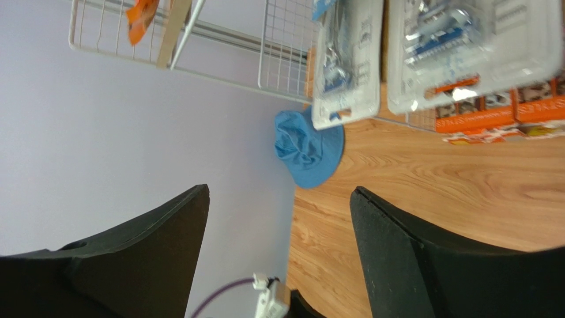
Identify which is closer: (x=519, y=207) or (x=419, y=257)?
(x=419, y=257)

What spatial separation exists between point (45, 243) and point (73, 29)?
23.86 inches

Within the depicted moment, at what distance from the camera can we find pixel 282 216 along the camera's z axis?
0.89 m

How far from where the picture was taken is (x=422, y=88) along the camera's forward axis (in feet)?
0.65

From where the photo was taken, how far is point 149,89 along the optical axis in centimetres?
70.9

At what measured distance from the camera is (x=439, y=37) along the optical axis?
0.18m

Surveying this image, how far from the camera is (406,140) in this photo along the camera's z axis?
506 millimetres

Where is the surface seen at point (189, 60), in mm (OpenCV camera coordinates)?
(-236, -258, 749)

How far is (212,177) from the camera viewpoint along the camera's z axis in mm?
789

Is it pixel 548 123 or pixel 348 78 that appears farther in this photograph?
pixel 548 123

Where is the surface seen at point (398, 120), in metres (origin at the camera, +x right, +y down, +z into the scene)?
(0.223, -0.069, 0.527)

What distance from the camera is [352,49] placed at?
0.27 meters

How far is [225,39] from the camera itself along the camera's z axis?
0.78 m

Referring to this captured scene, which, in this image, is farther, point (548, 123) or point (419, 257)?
point (548, 123)

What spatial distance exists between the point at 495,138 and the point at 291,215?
0.62 metres

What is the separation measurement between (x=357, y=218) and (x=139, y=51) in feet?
2.42

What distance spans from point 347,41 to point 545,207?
301mm
